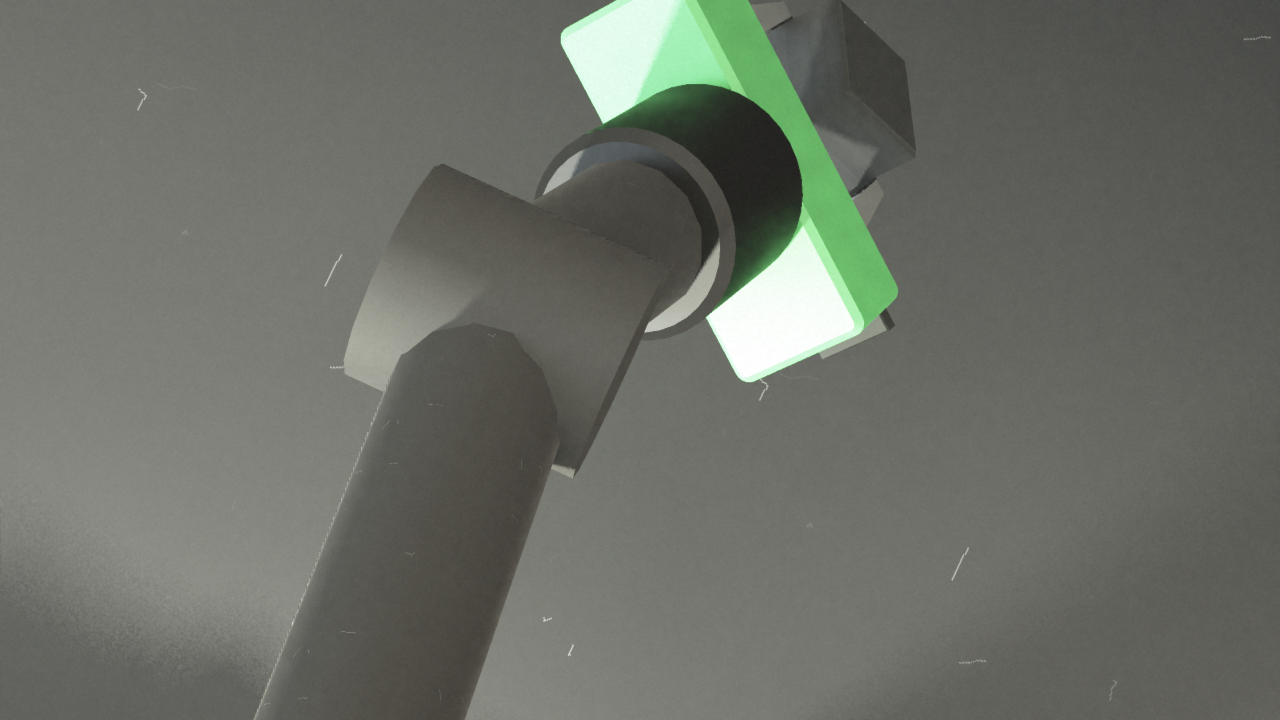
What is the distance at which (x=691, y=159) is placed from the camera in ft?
2.112

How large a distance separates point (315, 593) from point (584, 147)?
16.2 cm

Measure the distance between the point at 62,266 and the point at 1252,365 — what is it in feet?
1.532

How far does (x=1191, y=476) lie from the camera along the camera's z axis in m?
1.028

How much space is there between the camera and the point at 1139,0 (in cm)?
104.3

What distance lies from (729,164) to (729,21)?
64 millimetres

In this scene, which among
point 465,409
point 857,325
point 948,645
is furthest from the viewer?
point 948,645

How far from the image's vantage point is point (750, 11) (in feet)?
2.352

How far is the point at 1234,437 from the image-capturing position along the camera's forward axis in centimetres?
103.0

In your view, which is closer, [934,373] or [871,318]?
[871,318]

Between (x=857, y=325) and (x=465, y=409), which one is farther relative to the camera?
(x=857, y=325)

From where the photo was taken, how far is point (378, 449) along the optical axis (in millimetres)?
554

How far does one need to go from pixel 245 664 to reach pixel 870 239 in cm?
39.9

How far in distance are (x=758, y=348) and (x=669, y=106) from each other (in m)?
0.079

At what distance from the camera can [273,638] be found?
1.024m

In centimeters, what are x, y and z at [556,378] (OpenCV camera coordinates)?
(-1.8, 0.4, 56.8)

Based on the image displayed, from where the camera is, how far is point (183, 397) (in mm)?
1032

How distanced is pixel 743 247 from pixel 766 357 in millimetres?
66

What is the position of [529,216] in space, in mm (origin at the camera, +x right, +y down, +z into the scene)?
(-24, -32, 582)

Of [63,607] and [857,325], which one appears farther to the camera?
[63,607]

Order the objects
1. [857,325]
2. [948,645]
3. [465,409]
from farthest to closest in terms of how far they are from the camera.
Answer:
[948,645], [857,325], [465,409]

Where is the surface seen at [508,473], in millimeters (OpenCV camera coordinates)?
(-27, 24, 553)

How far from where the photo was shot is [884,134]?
773 mm
